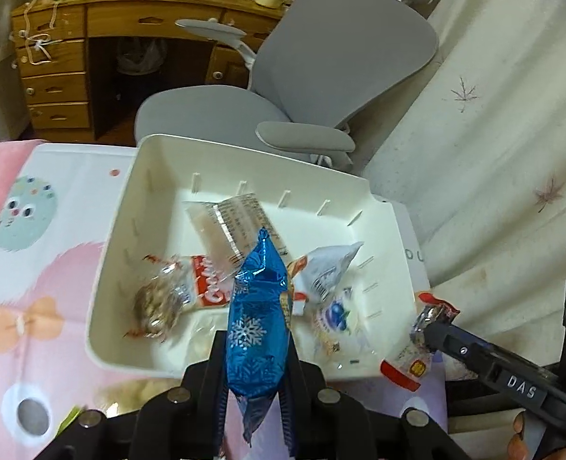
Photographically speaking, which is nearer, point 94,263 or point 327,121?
point 94,263

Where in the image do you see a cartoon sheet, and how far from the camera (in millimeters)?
[27,325], 210 millimeters

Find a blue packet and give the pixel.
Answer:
[257, 325]

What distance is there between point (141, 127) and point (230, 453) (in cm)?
75.3

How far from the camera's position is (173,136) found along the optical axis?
29.8 cm

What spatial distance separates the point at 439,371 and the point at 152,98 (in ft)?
3.126

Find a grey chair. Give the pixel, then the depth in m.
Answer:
[345,55], 0.626 m

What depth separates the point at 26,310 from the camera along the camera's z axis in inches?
8.55

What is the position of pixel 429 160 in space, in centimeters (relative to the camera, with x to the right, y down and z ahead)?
(28.7, -14.2, 51.1)

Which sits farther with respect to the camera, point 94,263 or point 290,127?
point 290,127

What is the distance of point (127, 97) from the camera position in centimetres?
129.0

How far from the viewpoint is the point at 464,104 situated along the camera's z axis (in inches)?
16.22

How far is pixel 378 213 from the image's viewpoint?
1.287ft

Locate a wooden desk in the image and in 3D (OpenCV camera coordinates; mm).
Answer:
(70, 64), at (-786, -690, 780)

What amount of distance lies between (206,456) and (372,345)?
0.324 m

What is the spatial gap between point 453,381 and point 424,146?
1.384ft

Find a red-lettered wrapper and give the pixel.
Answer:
[207,285]

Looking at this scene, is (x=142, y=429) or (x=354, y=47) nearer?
(x=142, y=429)

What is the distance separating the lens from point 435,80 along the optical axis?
1.469 ft

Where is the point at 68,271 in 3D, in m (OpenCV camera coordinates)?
(-0.238, 0.040, 0.260)

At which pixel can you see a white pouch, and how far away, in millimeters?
[326,268], 292 millimeters

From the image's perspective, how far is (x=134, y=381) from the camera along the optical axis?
223 mm

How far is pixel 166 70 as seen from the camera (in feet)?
4.194
